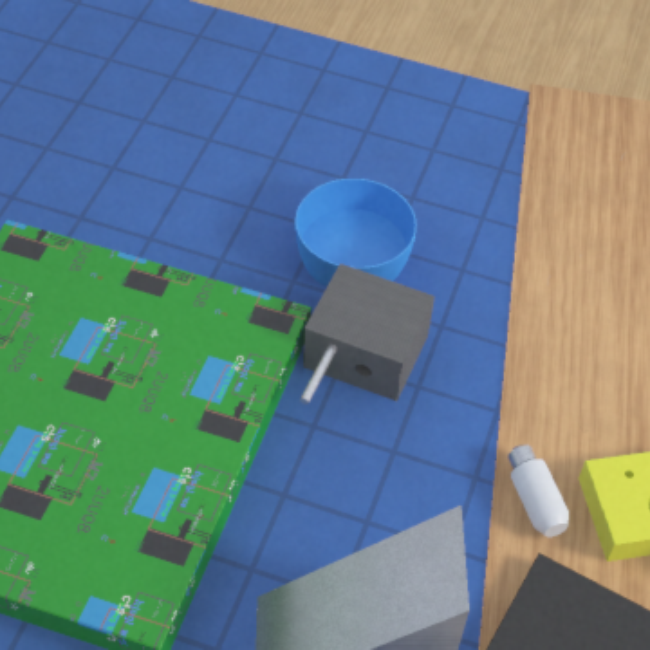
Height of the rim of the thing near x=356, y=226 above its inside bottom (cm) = 2.5
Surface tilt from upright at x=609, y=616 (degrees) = 90
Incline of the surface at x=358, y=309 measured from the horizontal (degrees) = 0
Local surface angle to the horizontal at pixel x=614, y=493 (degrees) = 0
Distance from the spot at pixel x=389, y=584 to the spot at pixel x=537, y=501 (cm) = 12.4
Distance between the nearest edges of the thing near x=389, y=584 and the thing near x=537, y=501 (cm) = 6.7
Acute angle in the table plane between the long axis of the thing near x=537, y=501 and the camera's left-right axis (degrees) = 73
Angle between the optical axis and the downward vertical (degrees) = 38
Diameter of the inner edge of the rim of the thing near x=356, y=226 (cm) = 7.4
